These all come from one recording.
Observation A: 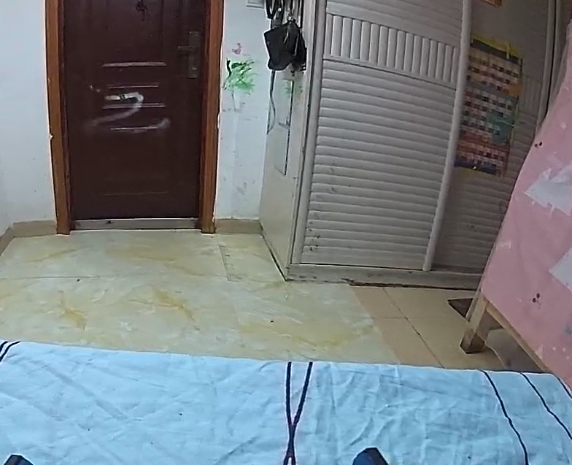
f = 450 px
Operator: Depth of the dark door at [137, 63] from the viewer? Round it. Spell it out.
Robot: seven feet
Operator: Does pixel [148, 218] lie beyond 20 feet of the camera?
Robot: no
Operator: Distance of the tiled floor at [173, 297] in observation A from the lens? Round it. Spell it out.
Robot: six feet
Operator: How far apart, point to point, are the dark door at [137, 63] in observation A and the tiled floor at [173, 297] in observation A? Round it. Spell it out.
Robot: four feet
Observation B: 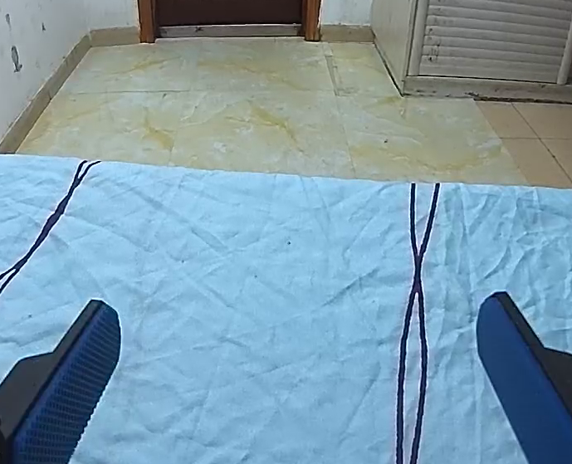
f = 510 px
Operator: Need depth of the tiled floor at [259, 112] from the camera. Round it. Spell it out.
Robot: six feet
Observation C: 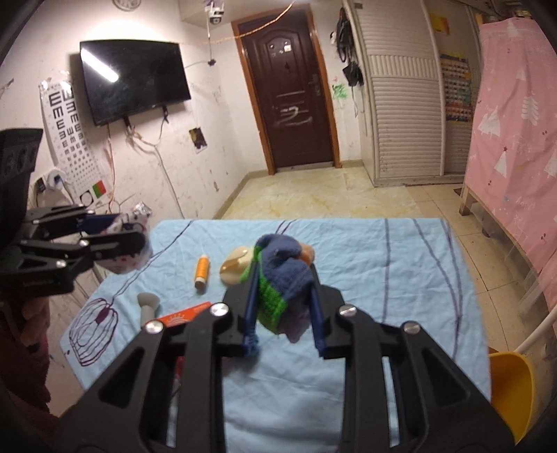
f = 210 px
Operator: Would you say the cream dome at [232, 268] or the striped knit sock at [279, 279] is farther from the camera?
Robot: the cream dome
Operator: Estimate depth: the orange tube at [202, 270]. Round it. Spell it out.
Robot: one foot
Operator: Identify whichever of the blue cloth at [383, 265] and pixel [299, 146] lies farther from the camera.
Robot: pixel [299, 146]
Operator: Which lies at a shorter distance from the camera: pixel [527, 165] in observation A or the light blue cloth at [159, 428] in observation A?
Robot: the light blue cloth at [159, 428] in observation A
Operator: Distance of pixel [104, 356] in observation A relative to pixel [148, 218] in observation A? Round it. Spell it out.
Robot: eight feet
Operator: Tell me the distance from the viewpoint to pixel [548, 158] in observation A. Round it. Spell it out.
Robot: five feet
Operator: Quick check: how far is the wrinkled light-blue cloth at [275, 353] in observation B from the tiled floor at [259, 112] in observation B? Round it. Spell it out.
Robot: six feet
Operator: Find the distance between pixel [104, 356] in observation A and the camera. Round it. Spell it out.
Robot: one foot
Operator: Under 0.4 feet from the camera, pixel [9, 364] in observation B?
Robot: no
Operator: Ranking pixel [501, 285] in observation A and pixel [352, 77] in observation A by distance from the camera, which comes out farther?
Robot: pixel [352, 77] in observation A
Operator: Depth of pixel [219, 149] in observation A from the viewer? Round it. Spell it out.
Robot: eight feet
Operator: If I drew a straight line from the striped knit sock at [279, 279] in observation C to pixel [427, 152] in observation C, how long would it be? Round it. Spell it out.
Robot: seven feet
